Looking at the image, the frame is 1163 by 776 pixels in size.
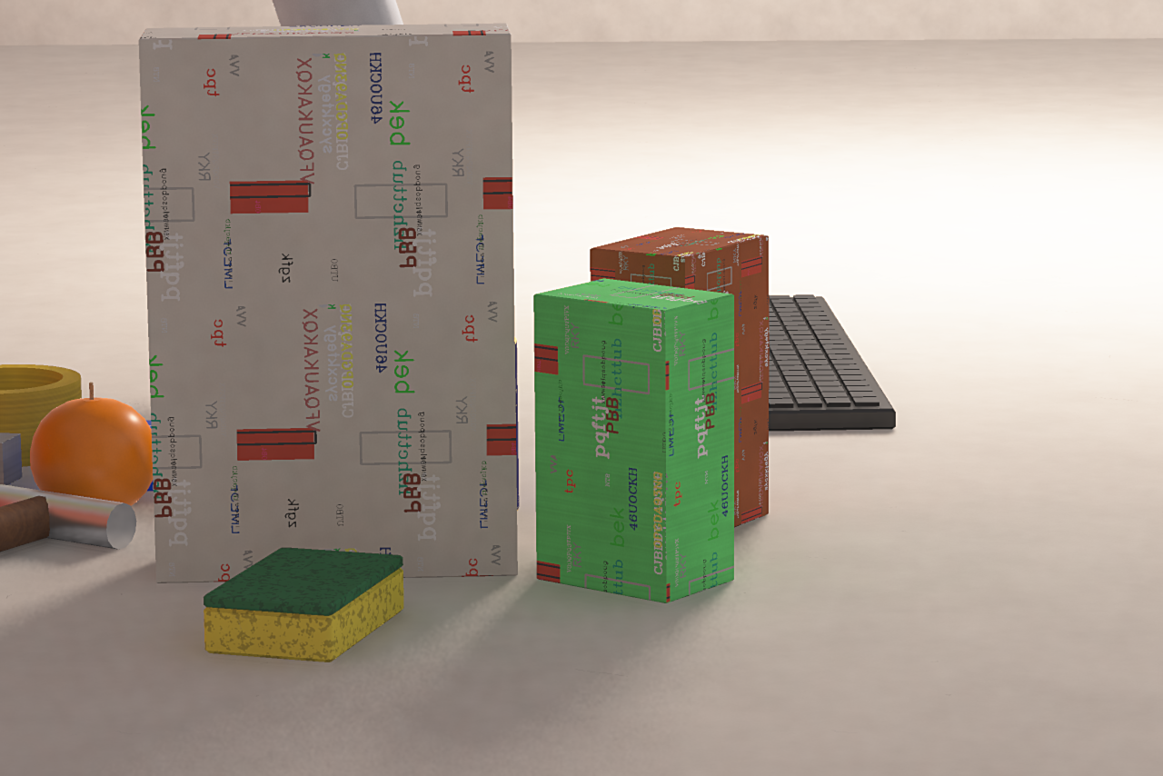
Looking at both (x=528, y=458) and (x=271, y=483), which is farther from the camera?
(x=528, y=458)

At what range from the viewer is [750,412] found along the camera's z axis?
2.126m

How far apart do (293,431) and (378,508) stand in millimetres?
64

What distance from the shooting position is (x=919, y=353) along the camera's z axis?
2.649 m

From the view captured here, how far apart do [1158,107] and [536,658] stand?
7.768ft

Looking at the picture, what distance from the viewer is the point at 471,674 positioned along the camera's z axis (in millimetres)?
1822

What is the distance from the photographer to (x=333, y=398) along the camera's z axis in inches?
78.41

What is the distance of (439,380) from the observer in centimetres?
199.3

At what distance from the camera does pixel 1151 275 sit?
2.973 metres

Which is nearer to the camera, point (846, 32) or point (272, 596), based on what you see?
point (272, 596)

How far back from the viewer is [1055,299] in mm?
2868

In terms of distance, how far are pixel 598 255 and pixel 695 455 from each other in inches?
6.76

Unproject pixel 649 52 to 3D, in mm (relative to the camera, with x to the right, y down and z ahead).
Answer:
(88, -435, 4695)

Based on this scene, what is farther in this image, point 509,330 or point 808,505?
point 808,505

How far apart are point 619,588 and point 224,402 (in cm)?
23.9

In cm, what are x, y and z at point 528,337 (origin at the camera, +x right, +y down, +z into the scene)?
(-4.0, -3.8, 272.6)

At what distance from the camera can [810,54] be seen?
465.7 cm
